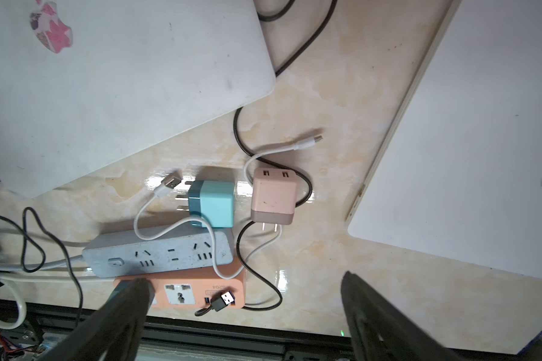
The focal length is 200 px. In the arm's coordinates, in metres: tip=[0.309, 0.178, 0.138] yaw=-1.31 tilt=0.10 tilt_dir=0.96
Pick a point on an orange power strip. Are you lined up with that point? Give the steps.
Orange power strip: pixel (199, 279)
Spot straight below the gripper: (253, 187)
Error right in the image ~ -0.061 m
Error up in the image ~ -0.114 m
Image right, in the arm's axes = (cos(yaw), sin(yaw)) = (cos(-1.31), sin(-1.31)) = (0.258, -0.966)
Image up, in the arm's axes = (-sin(yaw), cos(yaw)) = (0.966, 0.258)
Move = error right * image right + error up * image up = -0.061 * (0.258, -0.966) + (-0.114) * (0.966, 0.258) = (-0.126, 0.030) m
New position = tip + move = (0.309, 0.178) + (-0.126, 0.030) = (0.183, 0.208) m
Distance to move = sqrt((-0.126)**2 + 0.030**2) = 0.130 m
Lined up (within 0.02 m)? 0.130 >= 0.02, so no
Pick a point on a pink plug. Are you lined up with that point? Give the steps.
Pink plug: pixel (272, 195)
Spot straight below the gripper: (253, 187)
Error right in the image ~ 0.018 m
Error up in the image ~ -0.007 m
Image right, in the arm's axes = (cos(yaw), sin(yaw)) = (cos(-1.31), sin(-1.31)) = (0.258, -0.966)
Image up, in the arm's axes = (-sin(yaw), cos(yaw)) = (0.966, 0.258)
Move = error right * image right + error up * image up = 0.018 * (0.258, -0.966) + (-0.007) * (0.966, 0.258) = (-0.002, -0.019) m
New position = tip + move = (0.309, 0.178) + (-0.002, -0.019) = (0.307, 0.159) m
Distance to move = sqrt((-0.002)**2 + (-0.019)**2) = 0.019 m
Lined up (within 0.02 m)? 0.019 < 0.02, so yes
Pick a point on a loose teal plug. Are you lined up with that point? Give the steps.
Loose teal plug: pixel (212, 203)
Spot straight below the gripper: (253, 187)
Error right in the image ~ -0.041 m
Error up in the image ~ -0.019 m
Image right, in the arm's axes = (cos(yaw), sin(yaw)) = (cos(-1.31), sin(-1.31)) = (0.258, -0.966)
Image up, in the arm's axes = (-sin(yaw), cos(yaw)) = (0.966, 0.258)
Move = error right * image right + error up * image up = -0.041 * (0.258, -0.966) + (-0.019) * (0.966, 0.258) = (-0.029, 0.035) m
New position = tip + move = (0.309, 0.178) + (-0.029, 0.035) = (0.280, 0.213) m
Distance to move = sqrt((-0.029)**2 + 0.035**2) = 0.045 m
Lined up (within 0.02 m)? 0.045 >= 0.02, so no
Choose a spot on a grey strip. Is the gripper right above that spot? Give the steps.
Grey strip: pixel (162, 252)
Spot straight below the gripper: (253, 187)
Error right in the image ~ -0.101 m
Error up in the image ~ -0.081 m
Image right, in the arm's axes = (cos(yaw), sin(yaw)) = (cos(-1.31), sin(-1.31)) = (0.258, -0.966)
Image up, in the arm's axes = (-sin(yaw), cos(yaw)) = (0.966, 0.258)
Move = error right * image right + error up * image up = -0.101 * (0.258, -0.966) + (-0.081) * (0.966, 0.258) = (-0.104, 0.077) m
New position = tip + move = (0.309, 0.178) + (-0.104, 0.077) = (0.205, 0.255) m
Distance to move = sqrt((-0.104)**2 + 0.077**2) = 0.129 m
Lined up (within 0.02 m)? 0.129 >= 0.02, so no
